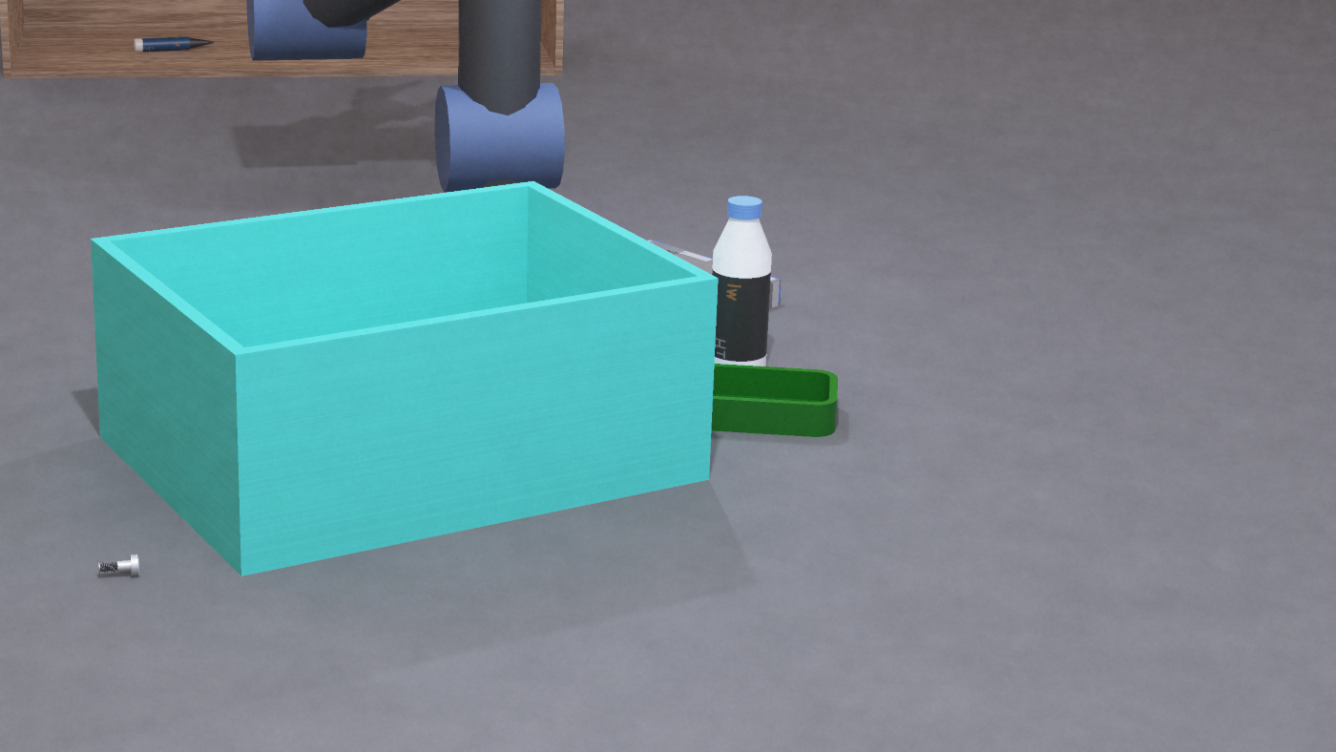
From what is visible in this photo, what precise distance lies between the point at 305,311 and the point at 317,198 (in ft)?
2.070

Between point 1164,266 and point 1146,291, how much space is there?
92 millimetres

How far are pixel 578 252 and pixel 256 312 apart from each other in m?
0.274

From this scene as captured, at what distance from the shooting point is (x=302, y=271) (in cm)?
206.2

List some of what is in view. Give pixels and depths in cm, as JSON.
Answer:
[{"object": "bolt", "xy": [122, 566], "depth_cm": 177.5}, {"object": "tray", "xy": [774, 400], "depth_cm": 207.9}]

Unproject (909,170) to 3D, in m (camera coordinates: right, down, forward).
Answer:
(0.281, -0.239, 2.881)

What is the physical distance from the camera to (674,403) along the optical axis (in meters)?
1.944

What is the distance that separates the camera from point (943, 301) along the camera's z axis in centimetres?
243.4

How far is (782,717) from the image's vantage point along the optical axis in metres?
1.616

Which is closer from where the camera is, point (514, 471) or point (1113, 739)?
point (1113, 739)

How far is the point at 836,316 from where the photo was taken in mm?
2379

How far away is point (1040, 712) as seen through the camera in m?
1.635

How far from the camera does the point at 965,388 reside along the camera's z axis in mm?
2204

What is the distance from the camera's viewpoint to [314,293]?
207.4cm

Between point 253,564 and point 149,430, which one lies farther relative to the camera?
point 149,430

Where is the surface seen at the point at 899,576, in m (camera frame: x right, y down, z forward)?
(0.171, 0.148, 1.827)

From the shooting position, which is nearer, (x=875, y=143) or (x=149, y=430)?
(x=149, y=430)

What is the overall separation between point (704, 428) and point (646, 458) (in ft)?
0.183
